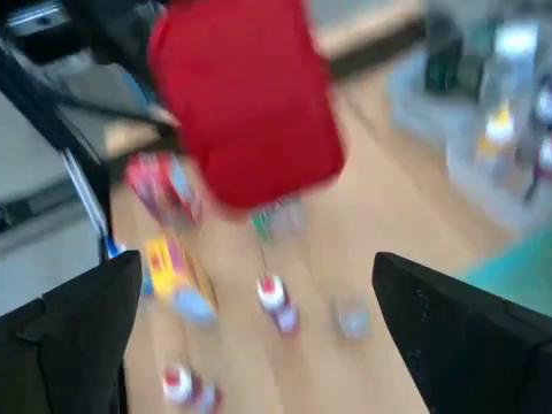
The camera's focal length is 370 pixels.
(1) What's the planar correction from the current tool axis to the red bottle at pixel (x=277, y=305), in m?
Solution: Right by 0.045 meters; down by 0.186 meters.
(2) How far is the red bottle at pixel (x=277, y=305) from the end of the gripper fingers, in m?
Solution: 0.308 meters.
